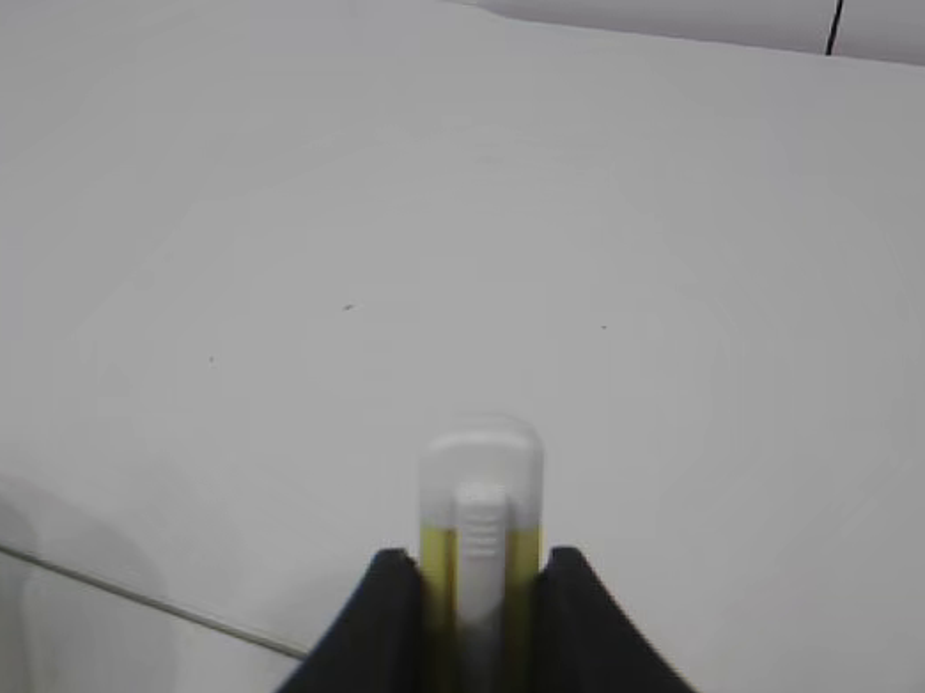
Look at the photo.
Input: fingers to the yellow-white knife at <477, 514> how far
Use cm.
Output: About 1.5 cm.
